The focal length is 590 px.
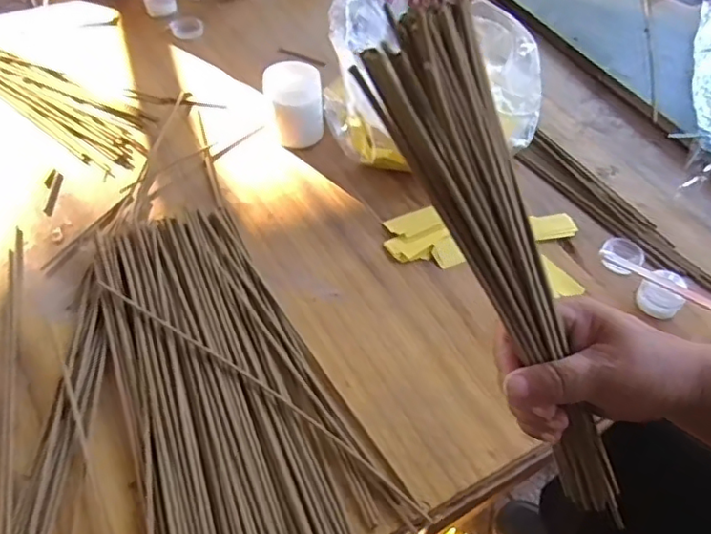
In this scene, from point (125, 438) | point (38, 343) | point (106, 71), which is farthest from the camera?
point (106, 71)

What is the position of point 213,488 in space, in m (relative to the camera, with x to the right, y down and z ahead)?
(-0.093, 0.147, 0.389)

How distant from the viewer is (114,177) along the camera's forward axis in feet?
1.94

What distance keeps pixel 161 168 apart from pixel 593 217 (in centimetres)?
42.2

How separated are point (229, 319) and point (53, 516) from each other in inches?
6.73

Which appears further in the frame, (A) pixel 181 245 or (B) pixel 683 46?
(B) pixel 683 46

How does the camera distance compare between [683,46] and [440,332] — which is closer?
[440,332]

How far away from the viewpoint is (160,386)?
1.428 feet

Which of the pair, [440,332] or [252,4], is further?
[252,4]

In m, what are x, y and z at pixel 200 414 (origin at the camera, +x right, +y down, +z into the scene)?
(-0.109, 0.105, 0.422)

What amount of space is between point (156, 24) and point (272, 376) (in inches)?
21.48

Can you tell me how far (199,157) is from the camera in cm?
60.7

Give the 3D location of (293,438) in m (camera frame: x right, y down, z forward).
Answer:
(-0.042, 0.120, 0.407)

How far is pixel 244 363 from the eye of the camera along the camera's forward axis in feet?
1.44

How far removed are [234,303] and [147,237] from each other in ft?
0.37

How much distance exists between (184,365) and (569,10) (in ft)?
2.17

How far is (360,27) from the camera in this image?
25.07 inches

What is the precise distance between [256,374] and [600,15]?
65.6 centimetres

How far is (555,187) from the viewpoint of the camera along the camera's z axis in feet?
1.89

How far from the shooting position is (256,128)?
0.64 m

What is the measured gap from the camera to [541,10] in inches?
30.54

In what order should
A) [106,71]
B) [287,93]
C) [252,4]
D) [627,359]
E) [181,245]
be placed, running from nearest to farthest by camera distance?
1. [627,359]
2. [181,245]
3. [287,93]
4. [106,71]
5. [252,4]

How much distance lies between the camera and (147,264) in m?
0.50
